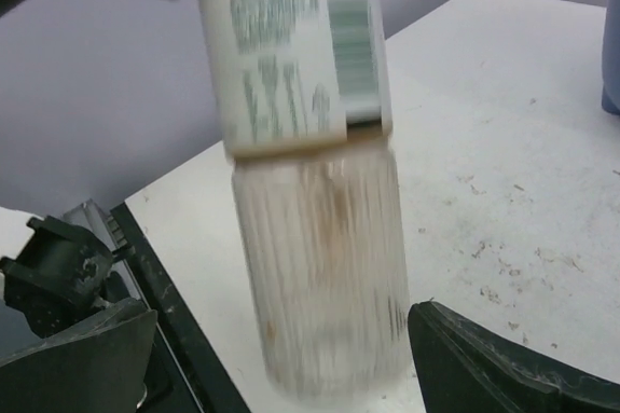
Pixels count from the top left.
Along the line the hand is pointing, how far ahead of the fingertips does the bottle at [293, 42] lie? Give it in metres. Around 0.028 m forward.
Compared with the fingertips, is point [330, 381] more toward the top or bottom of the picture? Point [330, 381] is nearer the bottom of the picture than the fingertips.
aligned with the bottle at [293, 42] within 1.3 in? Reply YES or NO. NO
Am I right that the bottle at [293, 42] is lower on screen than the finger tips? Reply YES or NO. NO.
